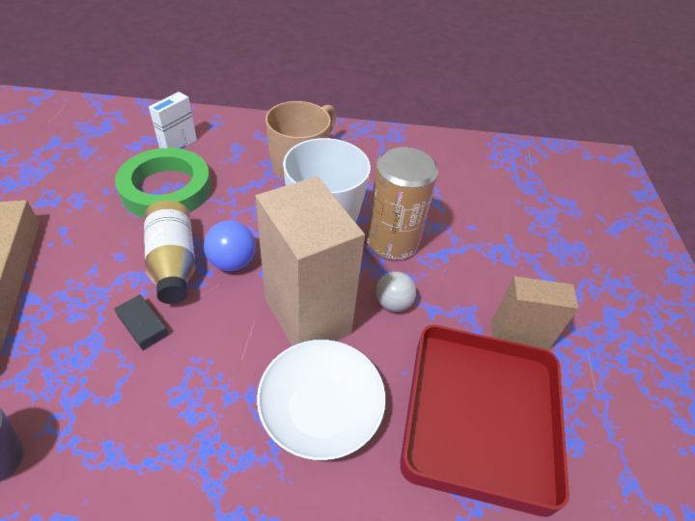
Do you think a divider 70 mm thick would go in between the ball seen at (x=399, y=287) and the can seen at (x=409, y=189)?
nope
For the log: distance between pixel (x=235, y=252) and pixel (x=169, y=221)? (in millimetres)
83 mm
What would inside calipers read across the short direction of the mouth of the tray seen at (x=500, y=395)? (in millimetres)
133 mm
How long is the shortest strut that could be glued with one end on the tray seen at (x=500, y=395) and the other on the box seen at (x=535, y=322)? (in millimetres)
9 mm
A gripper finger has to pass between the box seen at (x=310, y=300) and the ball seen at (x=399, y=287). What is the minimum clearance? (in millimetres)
41 mm
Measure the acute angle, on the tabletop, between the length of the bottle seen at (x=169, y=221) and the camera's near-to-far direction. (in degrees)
20 deg
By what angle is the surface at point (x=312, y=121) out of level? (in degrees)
88 deg
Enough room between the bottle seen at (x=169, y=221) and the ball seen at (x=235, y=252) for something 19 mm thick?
nope
